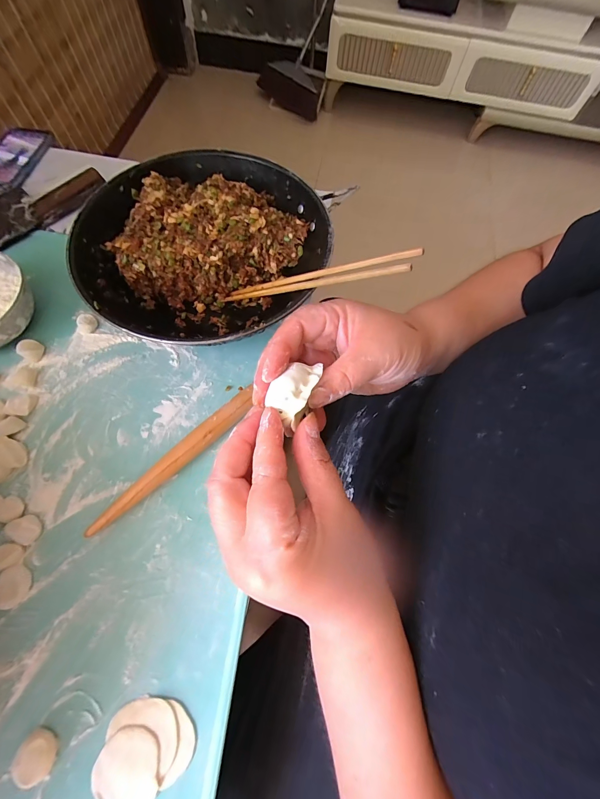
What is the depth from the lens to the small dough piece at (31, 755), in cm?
26.5
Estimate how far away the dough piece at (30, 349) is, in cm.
40.2
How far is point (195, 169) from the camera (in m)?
0.380
